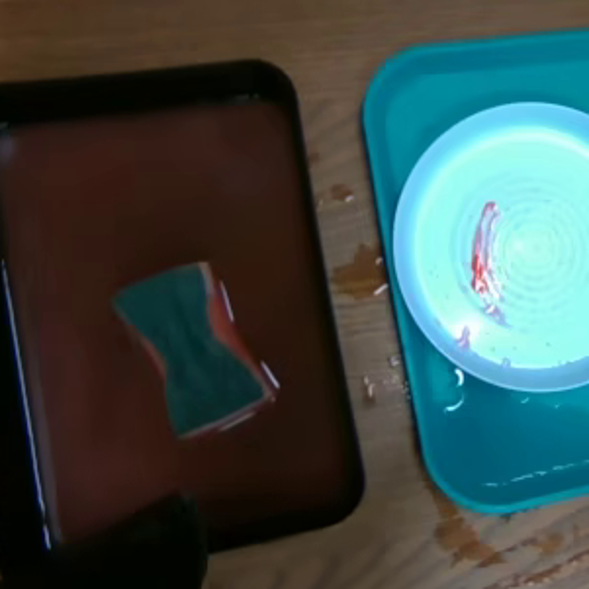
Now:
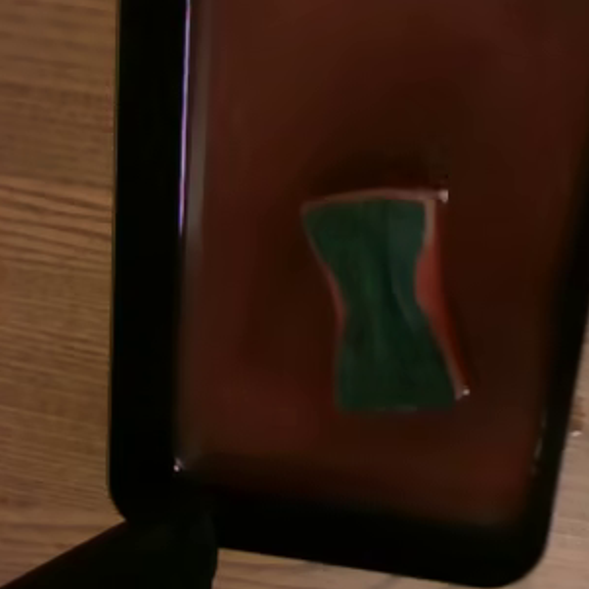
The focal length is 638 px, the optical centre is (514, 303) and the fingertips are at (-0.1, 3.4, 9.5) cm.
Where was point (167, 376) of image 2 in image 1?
[30, 473]
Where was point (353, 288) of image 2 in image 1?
[164, 341]
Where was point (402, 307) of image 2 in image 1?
[205, 343]
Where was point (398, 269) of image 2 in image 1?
[192, 315]
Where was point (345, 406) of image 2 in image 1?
[183, 430]
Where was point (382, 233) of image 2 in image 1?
[173, 294]
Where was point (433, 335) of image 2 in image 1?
[235, 356]
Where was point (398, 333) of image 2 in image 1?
[207, 362]
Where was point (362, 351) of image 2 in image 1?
[184, 384]
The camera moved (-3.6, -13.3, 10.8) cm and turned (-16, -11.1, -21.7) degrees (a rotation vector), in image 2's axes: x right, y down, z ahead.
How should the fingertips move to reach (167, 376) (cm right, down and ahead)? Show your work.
Match in image 1: (30, 473)
Lens distortion: small
With the camera's turn undone = (30, 473) rotated by (16, 11.1, 21.7) degrees = (206, 139)
Disparity in y = 139 - 376 = -237 px
Pixels from centre = 139 - 303 = -164 px
Depth = (focal length · move down - pixels from centre · move ahead) / disparity = (638 · (-13.3) - (-164) · 10.8) / (-237) = (-8485.4 - (-1771.2)) / (-237) = -6714.2 / (-237) = 28.3 cm
Right of the camera ≈ -15.5 cm
Down from the camera ≈ 3.3 cm
From the fingertips = (right, down, depth) - fingertips = (-15.5, 3.3, 28.3) - (-0.1, 3.4, 9.5) = (-15.4, -0.1, 18.8) cm
Would the fingertips close on that exact spot? no
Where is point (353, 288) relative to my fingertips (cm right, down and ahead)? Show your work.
Match in image 1: (164, 341)
Lens distortion: small
With the camera's turn undone = (164, 341) rotated by (16, 11.1, 21.7) degrees = (340, 61)
Disparity in y = 61 - 288 = -227 px
Pixels from centre = 61 - 303 = -242 px
Depth = (focal length · move down - pixels from centre · move ahead) / disparity = (638 · (-13.3) - (-242) · 10.8) / (-227) = (-8485.4 - (-2613.6)) / (-227) = -5871.8 / (-227) = 25.9 cm
Right of the camera = (x - centre x) · depth / focal length = (353 - 514) · 25.9 / 638 = -6.5 cm
Down from the camera = (y - centre y) · depth / focal length = (288 - 303) · 25.9 / 638 = -0.6 cm
From the fingertips = (right, down, depth) - fingertips = (-6.5, -0.6, 25.9) - (-0.1, 3.4, 9.5) = (-6.4, -4.0, 16.4) cm
Would the fingertips close on that exact spot? no
